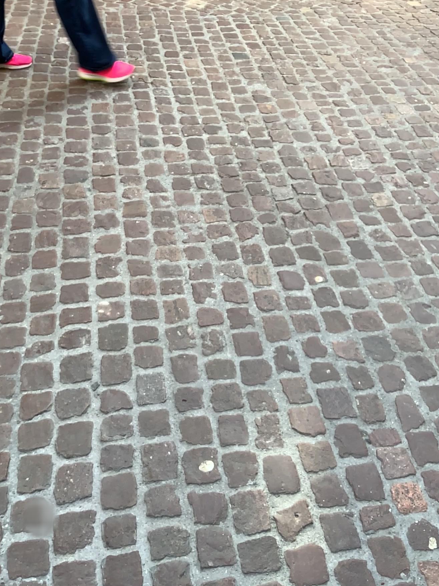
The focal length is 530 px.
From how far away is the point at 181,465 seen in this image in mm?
1439

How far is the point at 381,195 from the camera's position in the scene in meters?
2.32

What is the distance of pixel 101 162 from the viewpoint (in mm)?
2322

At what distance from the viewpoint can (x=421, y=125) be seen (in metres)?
2.78

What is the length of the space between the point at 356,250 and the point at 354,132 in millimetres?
899

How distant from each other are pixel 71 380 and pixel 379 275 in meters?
1.15

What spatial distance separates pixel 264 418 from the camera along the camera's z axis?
5.07 feet

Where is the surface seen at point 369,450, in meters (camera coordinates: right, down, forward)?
(0.42, 0.44, 1.50)

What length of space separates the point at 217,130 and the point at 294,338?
1.29m

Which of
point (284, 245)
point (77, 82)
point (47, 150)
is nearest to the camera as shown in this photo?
point (284, 245)

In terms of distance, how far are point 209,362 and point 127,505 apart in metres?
0.49

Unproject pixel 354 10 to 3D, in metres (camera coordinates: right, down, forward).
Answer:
(1.02, -2.14, 4.01)

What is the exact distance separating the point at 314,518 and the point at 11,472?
0.79 metres

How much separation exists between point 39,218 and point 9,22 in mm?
1965

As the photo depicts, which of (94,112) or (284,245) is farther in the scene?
(94,112)

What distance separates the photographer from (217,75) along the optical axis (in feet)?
9.92

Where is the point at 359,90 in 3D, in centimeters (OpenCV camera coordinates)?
(80, -116, 302)

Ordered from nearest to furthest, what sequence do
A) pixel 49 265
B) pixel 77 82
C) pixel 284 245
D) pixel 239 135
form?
pixel 49 265 → pixel 284 245 → pixel 239 135 → pixel 77 82

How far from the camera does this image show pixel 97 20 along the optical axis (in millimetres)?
2613

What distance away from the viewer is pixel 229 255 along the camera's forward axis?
200 cm

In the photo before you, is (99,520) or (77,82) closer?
(99,520)

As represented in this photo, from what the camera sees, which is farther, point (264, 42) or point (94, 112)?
point (264, 42)

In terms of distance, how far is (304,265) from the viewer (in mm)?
1993
